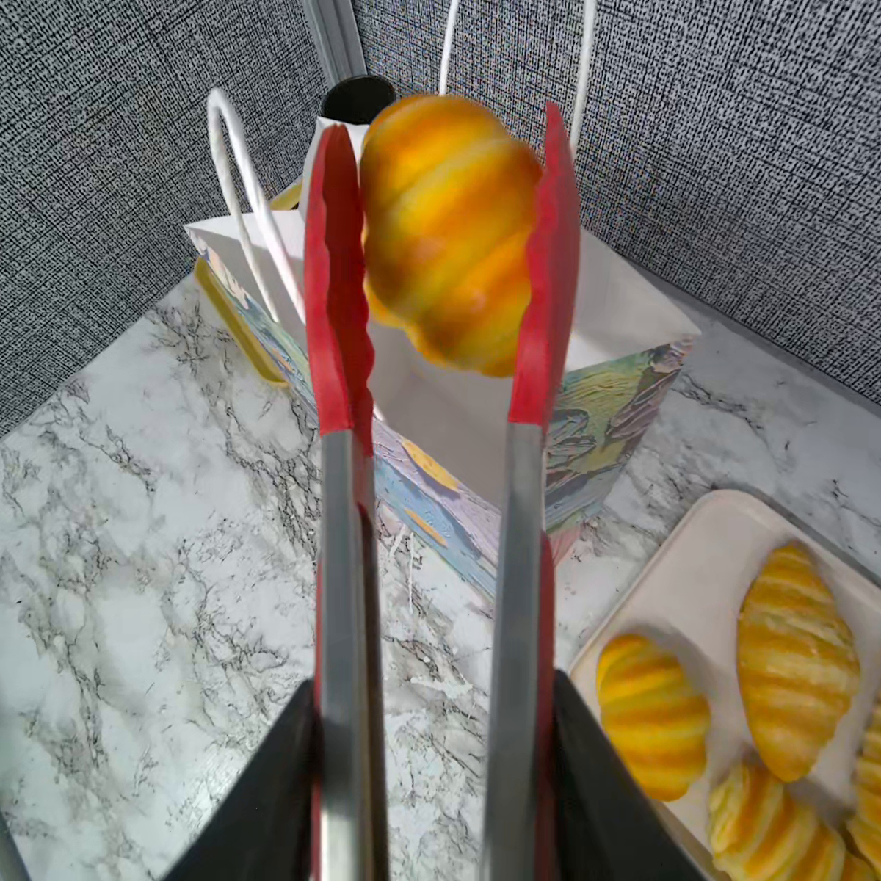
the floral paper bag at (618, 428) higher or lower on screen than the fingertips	higher
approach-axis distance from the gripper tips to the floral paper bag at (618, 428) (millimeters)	144
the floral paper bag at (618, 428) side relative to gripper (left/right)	right
